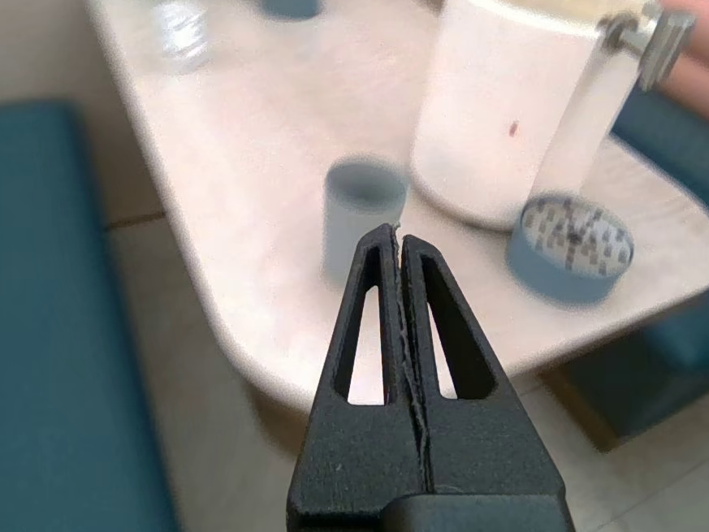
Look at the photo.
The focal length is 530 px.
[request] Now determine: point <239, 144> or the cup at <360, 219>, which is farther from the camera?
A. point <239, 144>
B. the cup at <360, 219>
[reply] A.
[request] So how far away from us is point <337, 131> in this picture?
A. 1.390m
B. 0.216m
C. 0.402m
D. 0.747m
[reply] D.
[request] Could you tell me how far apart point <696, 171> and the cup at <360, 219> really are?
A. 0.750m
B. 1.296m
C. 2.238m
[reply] B.
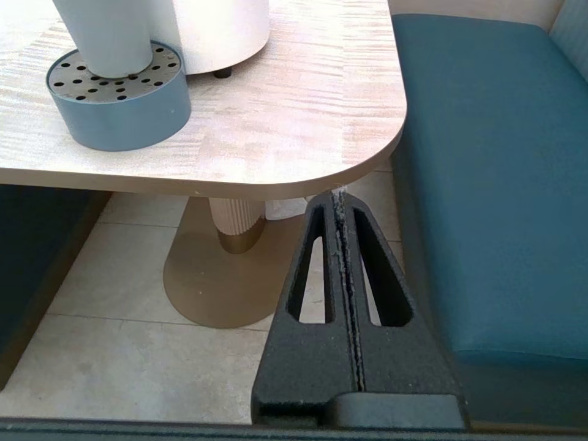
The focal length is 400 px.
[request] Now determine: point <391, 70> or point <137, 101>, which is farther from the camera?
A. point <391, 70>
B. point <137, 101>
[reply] A.
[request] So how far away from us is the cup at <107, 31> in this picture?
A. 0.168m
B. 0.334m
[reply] B.
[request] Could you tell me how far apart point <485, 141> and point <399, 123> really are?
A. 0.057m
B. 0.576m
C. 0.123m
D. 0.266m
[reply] B.
